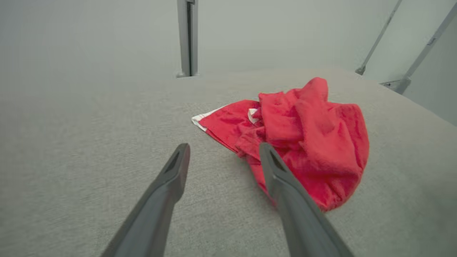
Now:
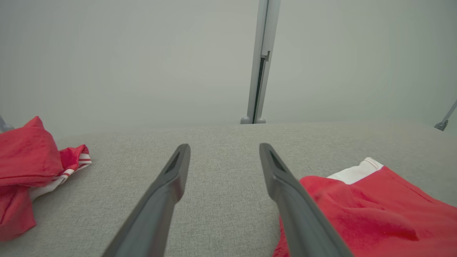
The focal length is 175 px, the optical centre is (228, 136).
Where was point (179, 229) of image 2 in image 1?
[73, 195]
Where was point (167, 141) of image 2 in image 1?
[67, 102]
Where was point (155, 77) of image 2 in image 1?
[53, 27]
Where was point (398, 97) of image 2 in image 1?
[327, 45]
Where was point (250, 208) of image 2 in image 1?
[159, 161]
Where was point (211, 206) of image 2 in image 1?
[114, 165]
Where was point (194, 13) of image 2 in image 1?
out of view
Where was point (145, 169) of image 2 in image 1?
[35, 138]
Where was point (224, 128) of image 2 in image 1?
[142, 82]
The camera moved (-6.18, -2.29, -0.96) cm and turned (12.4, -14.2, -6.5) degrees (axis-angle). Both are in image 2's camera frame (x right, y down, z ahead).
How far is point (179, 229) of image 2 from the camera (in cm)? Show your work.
In image 1: (73, 195)
Lens distortion: too large to triangulate
Depth ≈ 19.5 cm
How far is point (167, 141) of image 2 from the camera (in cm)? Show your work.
In image 1: (67, 102)
Lens distortion: too large to triangulate
Depth ≈ 35.6 cm
